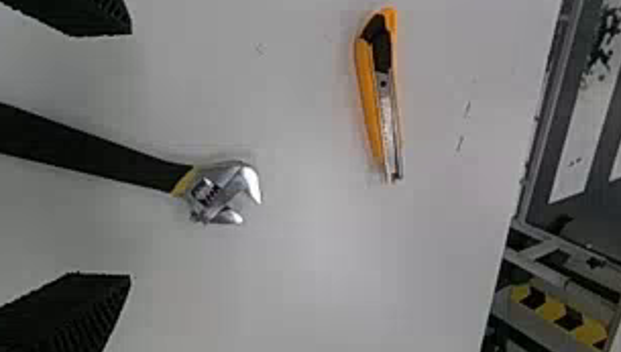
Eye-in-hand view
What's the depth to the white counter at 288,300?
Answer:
Depth: 39.3 cm.
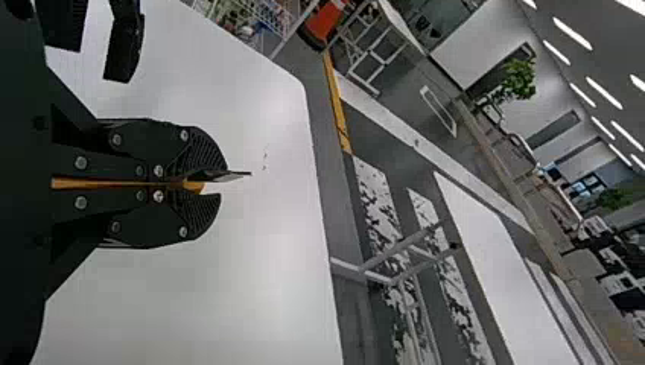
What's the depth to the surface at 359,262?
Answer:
Depth: 191.3 cm.
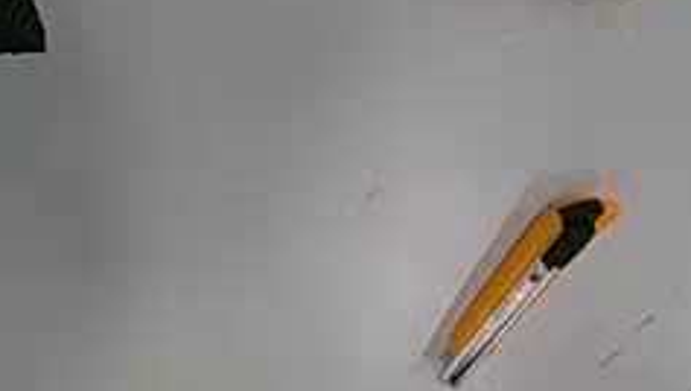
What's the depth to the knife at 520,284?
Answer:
Depth: 36.0 cm.
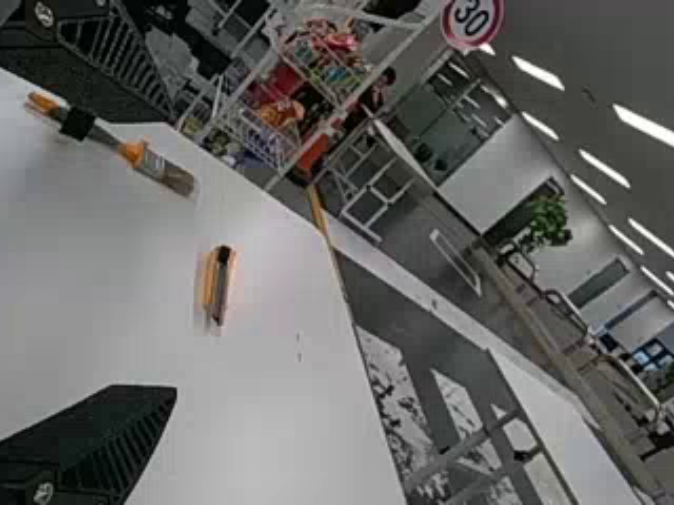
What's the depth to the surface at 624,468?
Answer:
Depth: 501.6 cm.
